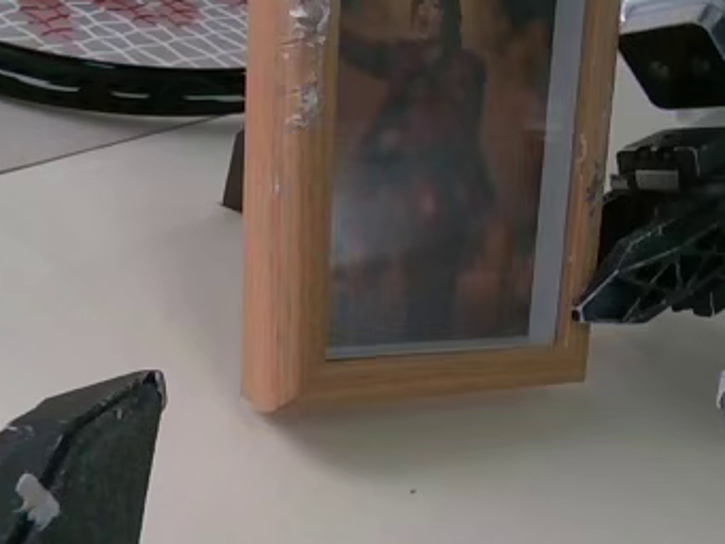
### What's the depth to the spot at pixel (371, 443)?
25.3 centimetres

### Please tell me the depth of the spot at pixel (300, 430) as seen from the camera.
24.9 centimetres

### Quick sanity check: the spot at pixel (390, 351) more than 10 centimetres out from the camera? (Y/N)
Y

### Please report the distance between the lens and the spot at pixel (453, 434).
26.6 centimetres

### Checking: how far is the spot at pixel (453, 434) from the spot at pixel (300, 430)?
5.1 centimetres

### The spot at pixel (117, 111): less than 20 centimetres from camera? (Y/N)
N

